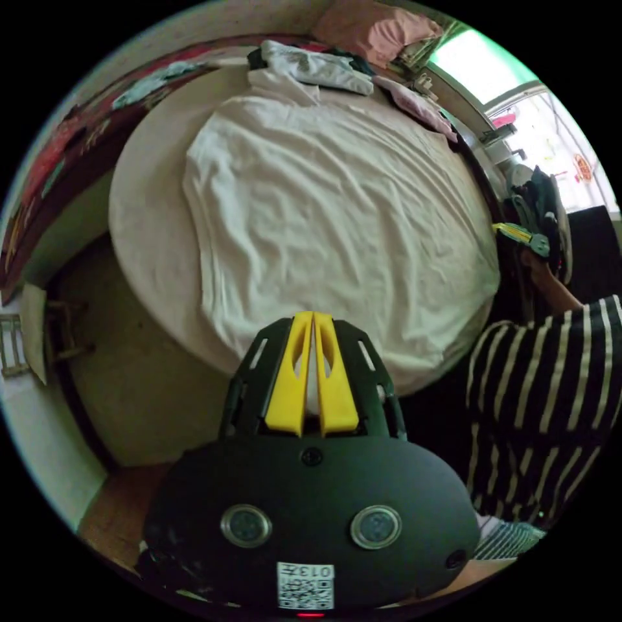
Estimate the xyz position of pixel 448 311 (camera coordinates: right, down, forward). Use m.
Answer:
(0.241, -0.008, 0.269)

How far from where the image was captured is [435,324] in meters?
0.255

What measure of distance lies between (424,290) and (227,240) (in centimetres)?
27.9

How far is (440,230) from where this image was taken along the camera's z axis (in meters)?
0.271

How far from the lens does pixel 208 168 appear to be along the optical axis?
163 mm

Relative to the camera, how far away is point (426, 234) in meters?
0.257

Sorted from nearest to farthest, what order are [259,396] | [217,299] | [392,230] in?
[259,396], [217,299], [392,230]

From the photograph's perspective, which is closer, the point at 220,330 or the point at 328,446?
the point at 328,446

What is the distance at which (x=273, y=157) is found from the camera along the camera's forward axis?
18.7cm

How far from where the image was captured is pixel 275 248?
0.619 ft

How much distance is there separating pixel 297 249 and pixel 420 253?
0.197m

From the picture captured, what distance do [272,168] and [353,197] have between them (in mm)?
116

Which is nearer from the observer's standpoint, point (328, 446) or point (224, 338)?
point (328, 446)

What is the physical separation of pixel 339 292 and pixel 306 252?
0.197 feet

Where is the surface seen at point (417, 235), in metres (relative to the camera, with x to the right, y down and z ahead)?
(0.171, -0.131, 0.250)

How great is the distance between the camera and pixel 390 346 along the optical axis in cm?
22.7

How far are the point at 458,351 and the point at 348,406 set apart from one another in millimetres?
360

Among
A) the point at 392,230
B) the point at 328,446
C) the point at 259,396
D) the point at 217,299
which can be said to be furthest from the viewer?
the point at 392,230

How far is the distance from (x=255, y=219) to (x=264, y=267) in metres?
0.059

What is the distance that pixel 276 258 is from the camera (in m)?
0.189

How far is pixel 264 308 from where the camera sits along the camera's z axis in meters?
0.187

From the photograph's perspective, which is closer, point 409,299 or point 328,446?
point 328,446

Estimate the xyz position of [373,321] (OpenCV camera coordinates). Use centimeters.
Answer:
(7.7, 0.6, 22.1)
